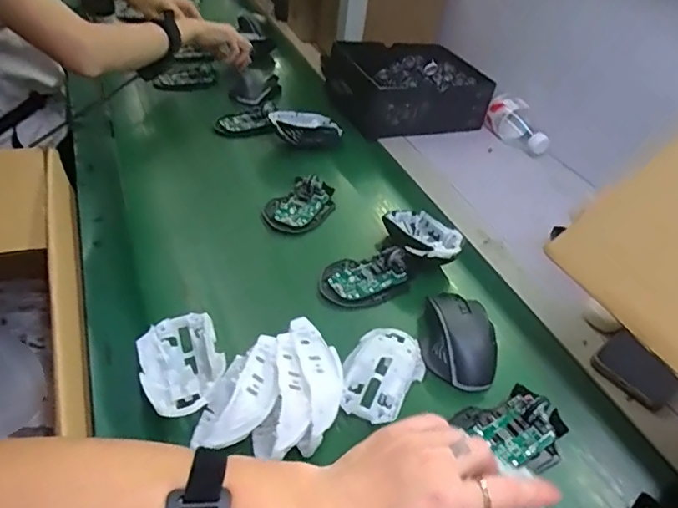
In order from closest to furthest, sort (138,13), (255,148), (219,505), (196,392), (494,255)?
(219,505), (196,392), (494,255), (255,148), (138,13)

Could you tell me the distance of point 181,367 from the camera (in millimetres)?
468

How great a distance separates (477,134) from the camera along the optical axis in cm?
91.1

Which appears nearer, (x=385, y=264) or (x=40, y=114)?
(x=385, y=264)

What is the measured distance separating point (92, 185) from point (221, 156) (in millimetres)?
204

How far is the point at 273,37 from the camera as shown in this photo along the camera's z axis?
1042 mm

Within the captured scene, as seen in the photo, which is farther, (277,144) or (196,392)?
(277,144)

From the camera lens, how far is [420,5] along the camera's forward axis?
100.5cm

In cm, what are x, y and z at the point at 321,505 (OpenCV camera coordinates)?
(-1.1, 14.9, 31.4)

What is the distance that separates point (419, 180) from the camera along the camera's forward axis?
0.843m

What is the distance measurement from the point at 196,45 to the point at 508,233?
0.623 m

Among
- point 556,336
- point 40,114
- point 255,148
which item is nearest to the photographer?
point 556,336

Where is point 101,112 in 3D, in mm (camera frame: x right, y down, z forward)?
(-364, -217, 817)

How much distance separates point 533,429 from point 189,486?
29.8cm

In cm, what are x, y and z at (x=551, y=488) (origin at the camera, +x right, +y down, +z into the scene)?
(13.5, 14.9, 33.8)

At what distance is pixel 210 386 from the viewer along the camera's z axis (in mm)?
425

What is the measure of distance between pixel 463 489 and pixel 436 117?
67.1cm

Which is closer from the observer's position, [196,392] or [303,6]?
[196,392]

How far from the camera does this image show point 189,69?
930 millimetres

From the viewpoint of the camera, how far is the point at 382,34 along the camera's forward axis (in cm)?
99.7

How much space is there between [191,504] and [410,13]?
0.943 metres

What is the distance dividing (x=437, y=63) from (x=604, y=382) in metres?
0.630

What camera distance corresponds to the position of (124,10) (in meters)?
1.023
